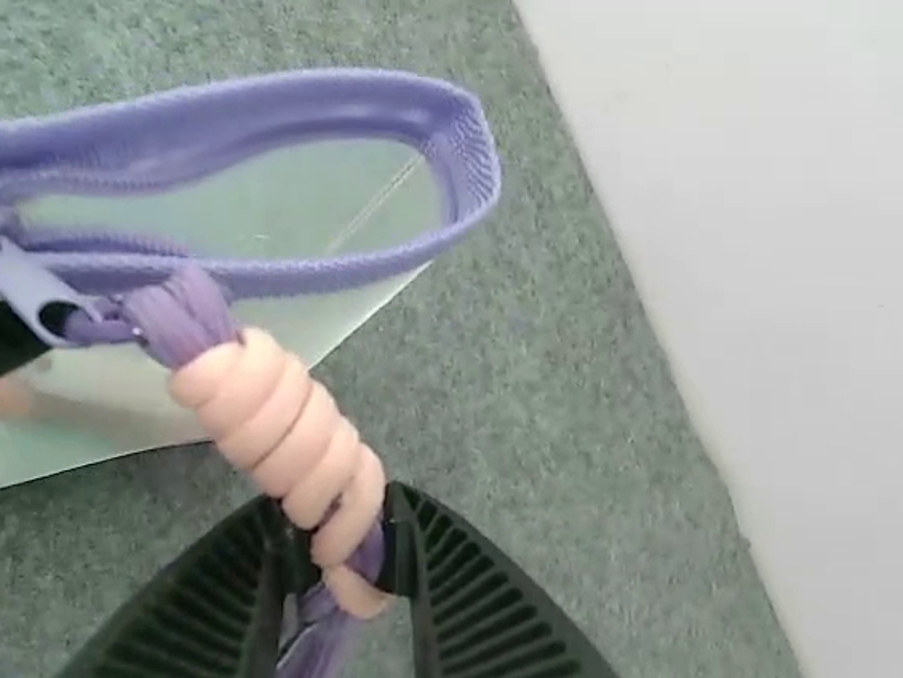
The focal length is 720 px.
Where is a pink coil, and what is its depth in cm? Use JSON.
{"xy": [272, 419], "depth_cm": 9.4}
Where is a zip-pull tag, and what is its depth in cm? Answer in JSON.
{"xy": [42, 299], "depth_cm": 10.5}
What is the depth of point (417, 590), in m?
0.100
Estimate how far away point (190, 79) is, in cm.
33.9
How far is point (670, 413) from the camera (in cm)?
47.6
